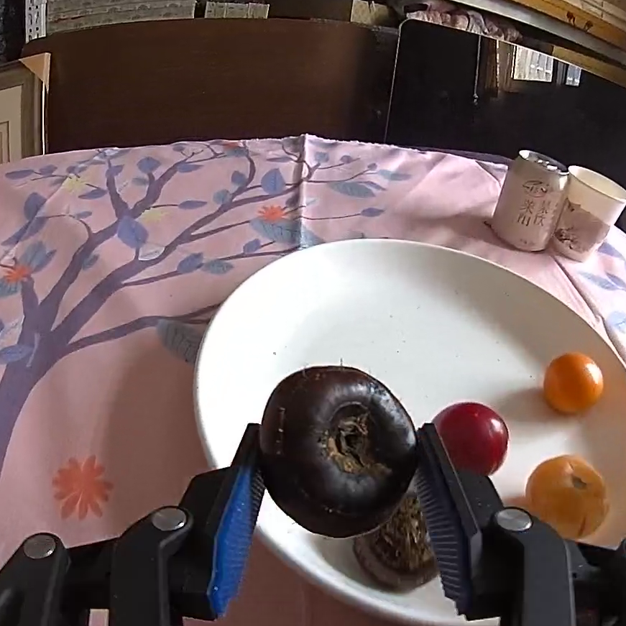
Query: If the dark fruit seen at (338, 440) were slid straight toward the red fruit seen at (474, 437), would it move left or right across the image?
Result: right
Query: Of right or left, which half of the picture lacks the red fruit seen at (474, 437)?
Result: left
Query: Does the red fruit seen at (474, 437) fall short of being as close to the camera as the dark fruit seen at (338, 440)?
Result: yes
